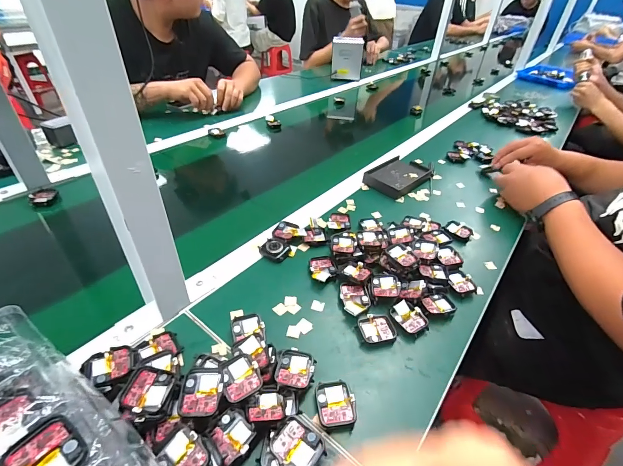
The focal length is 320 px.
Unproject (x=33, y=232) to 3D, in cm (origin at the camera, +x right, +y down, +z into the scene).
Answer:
(-53.9, 0.0, 62.9)

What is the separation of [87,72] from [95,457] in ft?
0.863

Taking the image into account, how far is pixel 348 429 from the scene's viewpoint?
1.036ft

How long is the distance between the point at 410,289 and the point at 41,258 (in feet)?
2.320

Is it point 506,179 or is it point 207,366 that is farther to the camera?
point 506,179

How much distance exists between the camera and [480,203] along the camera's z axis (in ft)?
2.156

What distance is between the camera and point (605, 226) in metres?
0.518

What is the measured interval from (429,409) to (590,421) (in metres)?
0.613

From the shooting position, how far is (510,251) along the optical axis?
54.6cm

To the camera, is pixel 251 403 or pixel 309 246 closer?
pixel 251 403

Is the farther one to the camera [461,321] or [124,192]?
[461,321]

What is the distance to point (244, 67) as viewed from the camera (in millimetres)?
1146

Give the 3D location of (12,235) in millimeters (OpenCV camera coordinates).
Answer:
(-551, 4, 598)

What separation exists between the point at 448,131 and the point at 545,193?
1.463 feet

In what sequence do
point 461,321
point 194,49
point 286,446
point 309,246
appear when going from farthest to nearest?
1. point 194,49
2. point 309,246
3. point 461,321
4. point 286,446

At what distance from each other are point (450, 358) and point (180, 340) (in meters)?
0.316

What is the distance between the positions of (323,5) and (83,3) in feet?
5.483

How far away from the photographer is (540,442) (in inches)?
38.86

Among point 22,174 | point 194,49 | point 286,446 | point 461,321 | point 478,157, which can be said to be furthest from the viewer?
point 194,49

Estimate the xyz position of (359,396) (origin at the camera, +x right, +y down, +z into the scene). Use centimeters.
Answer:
(5.1, 17.2, 34.3)

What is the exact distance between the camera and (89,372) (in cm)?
32.7

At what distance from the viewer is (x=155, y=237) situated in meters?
0.335

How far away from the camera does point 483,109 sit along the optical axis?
3.594 ft
